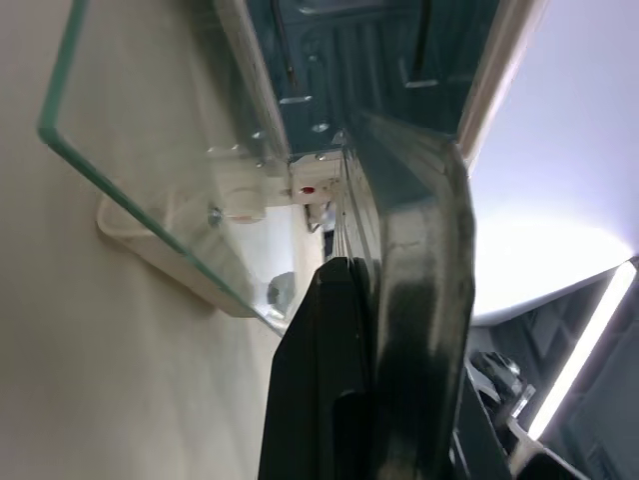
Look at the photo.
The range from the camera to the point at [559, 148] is 851 mm.
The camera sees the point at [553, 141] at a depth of 841 mm.
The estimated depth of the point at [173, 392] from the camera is 177 mm.
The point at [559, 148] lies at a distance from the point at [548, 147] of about 25 mm.
